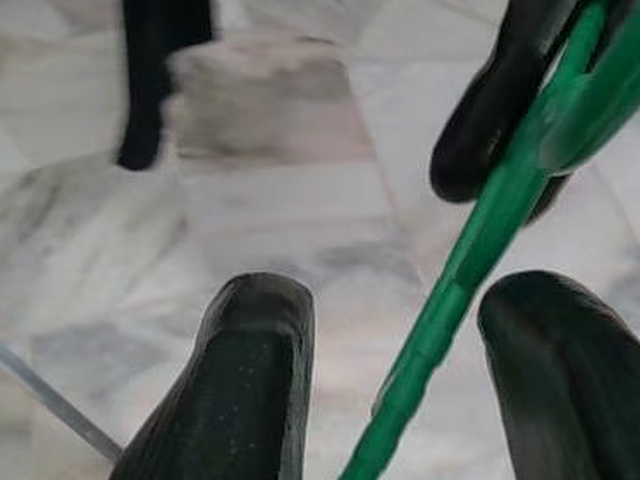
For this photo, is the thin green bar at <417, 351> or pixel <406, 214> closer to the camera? thin green bar at <417, 351>
